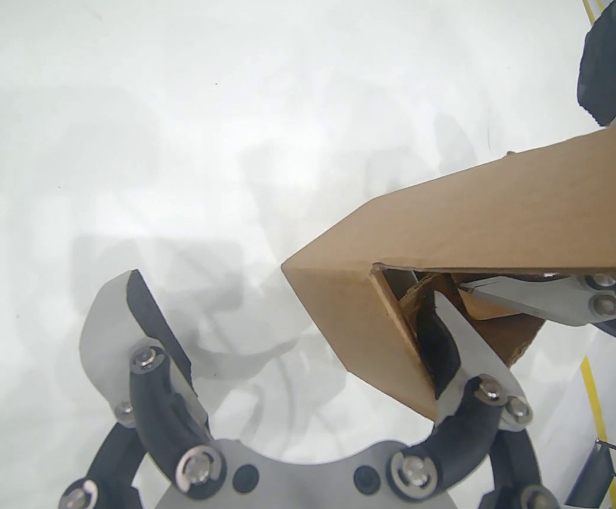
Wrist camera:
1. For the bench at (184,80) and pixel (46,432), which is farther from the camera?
The bench at (184,80), I'd say.
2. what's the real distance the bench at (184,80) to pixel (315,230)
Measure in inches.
roughly 3.8 inches
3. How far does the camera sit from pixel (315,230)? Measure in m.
Maybe 0.162 meters.
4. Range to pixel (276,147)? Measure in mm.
I'd say 154 millimeters.
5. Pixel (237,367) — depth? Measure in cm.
Looks like 13.9 centimeters.
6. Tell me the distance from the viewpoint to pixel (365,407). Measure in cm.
That's 17.2 centimeters.
